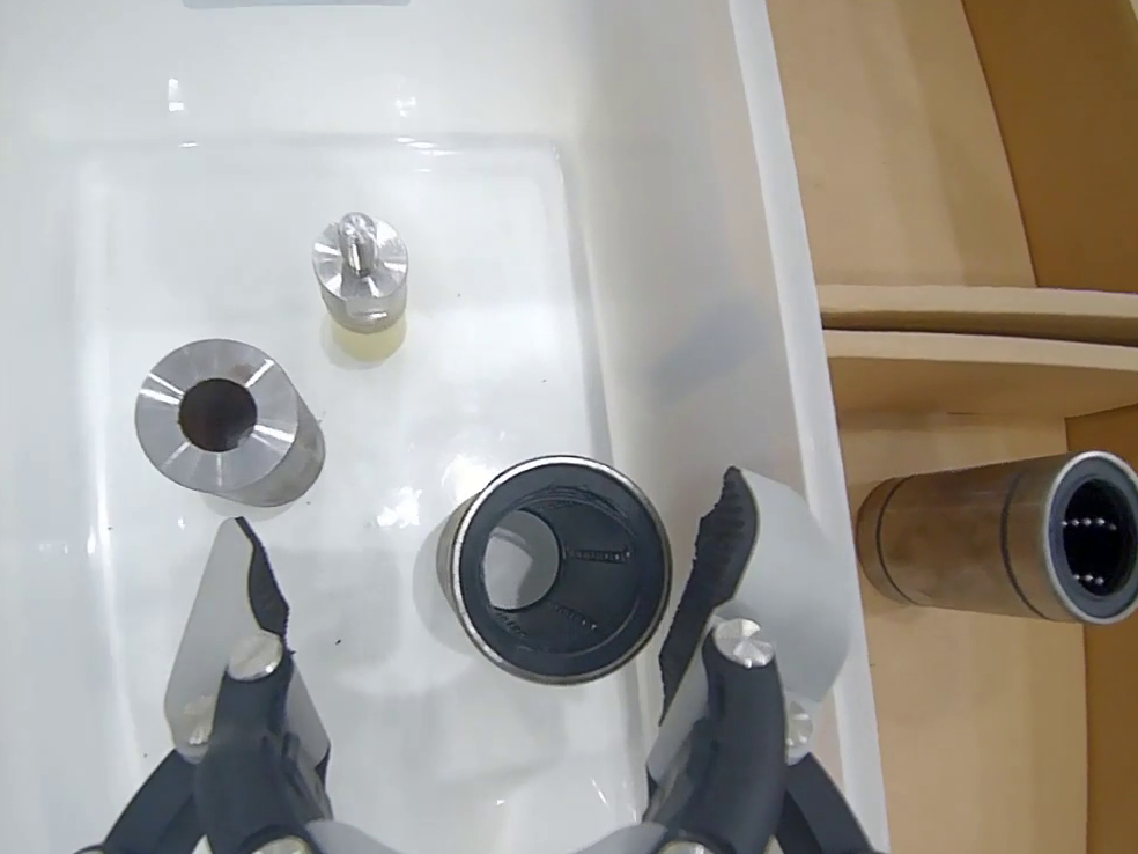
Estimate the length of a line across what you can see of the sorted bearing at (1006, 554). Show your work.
Physical size ≈ 4.8 cm
Opposite edges: (1006, 463), (1006, 616)
Size in the image = 616 - 463 = 153 px
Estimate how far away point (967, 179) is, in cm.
23.7
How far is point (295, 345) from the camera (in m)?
0.188
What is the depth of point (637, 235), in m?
0.167
